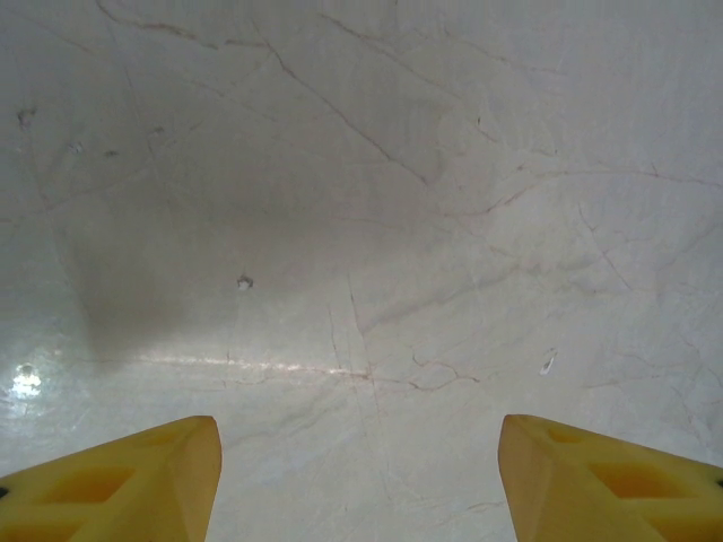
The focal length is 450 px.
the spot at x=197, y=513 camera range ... 81 millimetres
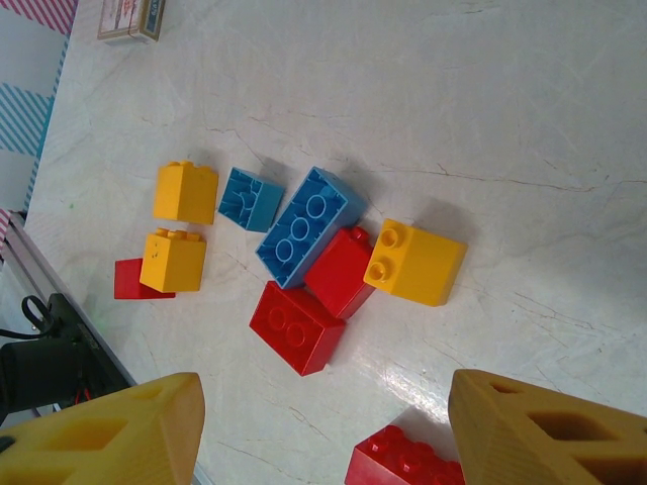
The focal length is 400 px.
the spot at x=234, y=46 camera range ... 301 millimetres
